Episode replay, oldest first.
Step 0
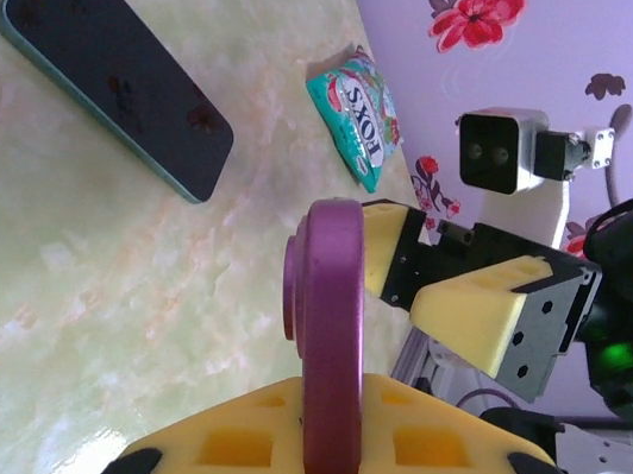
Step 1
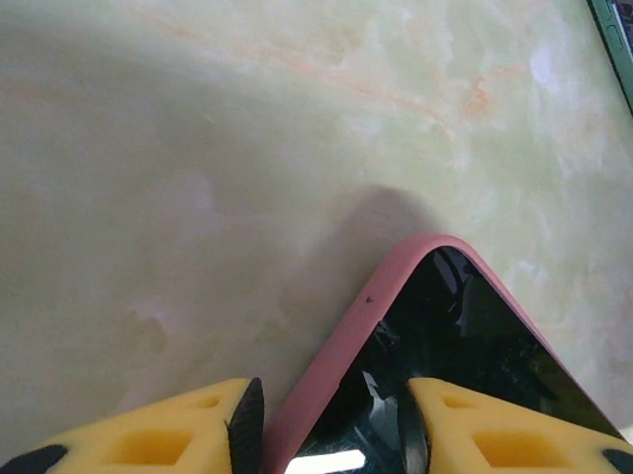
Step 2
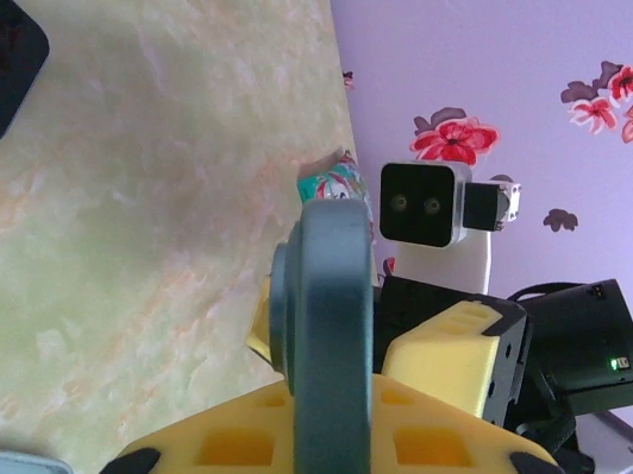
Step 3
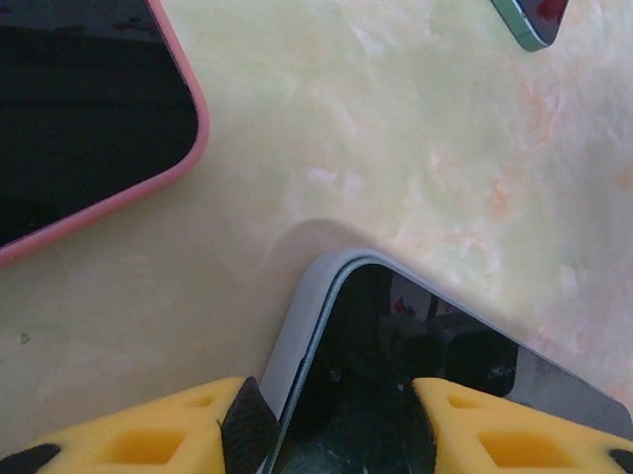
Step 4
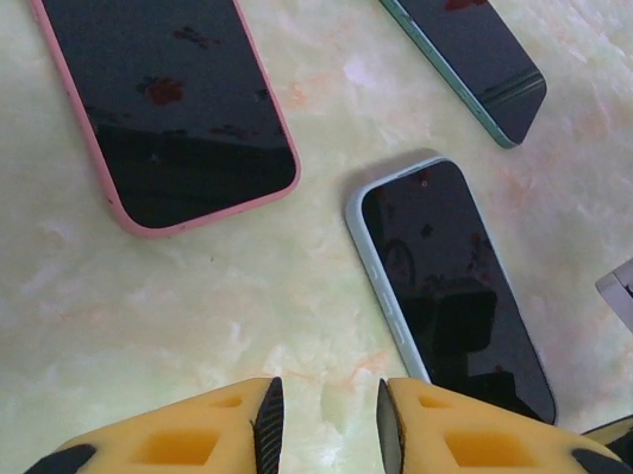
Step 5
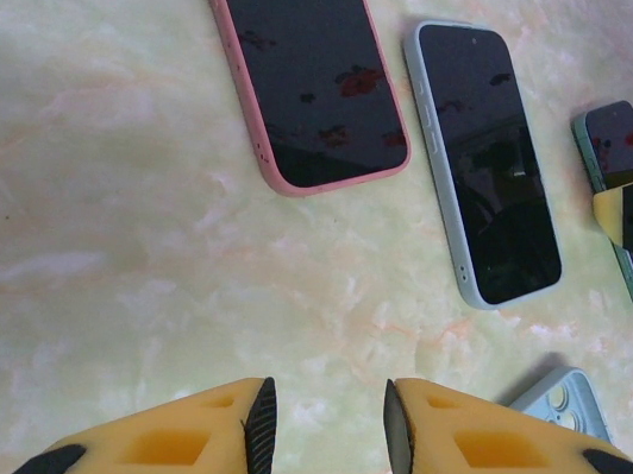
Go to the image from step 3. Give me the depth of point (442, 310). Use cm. 12.2
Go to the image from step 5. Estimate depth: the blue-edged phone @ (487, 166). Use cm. 23.9
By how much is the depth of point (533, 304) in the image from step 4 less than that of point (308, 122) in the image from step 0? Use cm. 18.8
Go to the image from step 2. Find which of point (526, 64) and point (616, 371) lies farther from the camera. point (526, 64)
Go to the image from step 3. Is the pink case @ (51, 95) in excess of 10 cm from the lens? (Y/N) N.
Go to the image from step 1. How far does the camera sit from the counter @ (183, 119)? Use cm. 9.1
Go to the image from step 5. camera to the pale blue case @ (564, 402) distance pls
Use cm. 25.1
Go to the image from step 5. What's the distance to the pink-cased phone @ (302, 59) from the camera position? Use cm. 19.5
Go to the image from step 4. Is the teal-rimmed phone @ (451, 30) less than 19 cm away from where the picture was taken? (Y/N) N.
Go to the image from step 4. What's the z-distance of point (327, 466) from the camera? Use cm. 18.2
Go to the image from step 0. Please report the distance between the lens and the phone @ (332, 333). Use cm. 5.9
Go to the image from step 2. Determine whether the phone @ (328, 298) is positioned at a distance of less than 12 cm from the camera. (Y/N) Y.
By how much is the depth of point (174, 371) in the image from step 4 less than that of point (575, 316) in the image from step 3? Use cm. 3.0
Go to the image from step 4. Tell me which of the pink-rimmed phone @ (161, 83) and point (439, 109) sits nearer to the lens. pink-rimmed phone @ (161, 83)
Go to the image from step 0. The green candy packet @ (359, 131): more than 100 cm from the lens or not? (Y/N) N.
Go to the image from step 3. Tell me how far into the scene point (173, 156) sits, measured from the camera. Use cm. 8.7
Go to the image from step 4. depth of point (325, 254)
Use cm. 20.0
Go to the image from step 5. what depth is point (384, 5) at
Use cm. 24.0
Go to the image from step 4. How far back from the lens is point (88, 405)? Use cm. 14.7
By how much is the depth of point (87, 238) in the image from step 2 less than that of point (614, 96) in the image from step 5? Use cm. 9.3
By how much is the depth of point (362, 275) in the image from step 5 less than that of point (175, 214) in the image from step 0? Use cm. 8.7
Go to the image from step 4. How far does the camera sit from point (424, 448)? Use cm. 6.3
